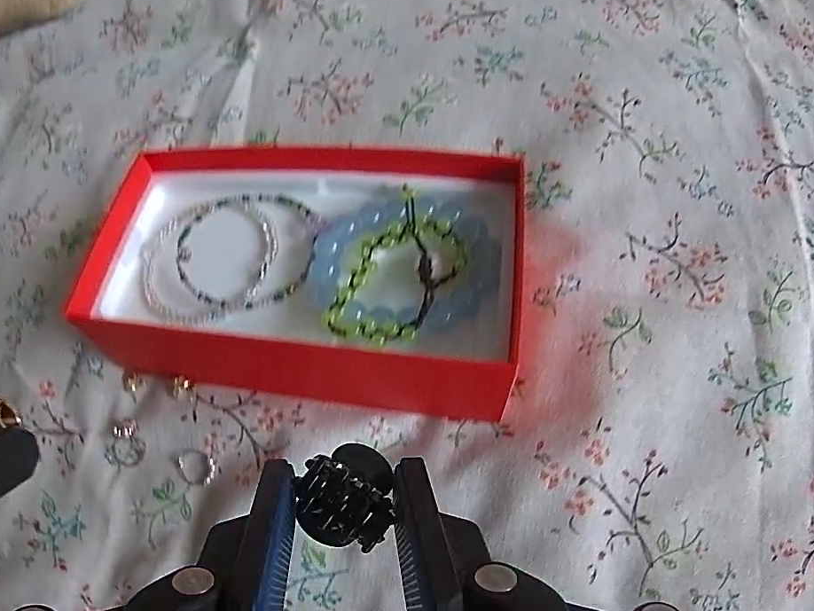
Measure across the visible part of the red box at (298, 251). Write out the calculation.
True span ≈ 10.9 cm
Edges: (287, 397), (307, 146)
Apparent span = √((307 - 287)² + (397 - 146)²) = 252 px
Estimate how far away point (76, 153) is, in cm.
33.2
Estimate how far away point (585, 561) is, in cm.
18.3
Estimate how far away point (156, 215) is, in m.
0.249
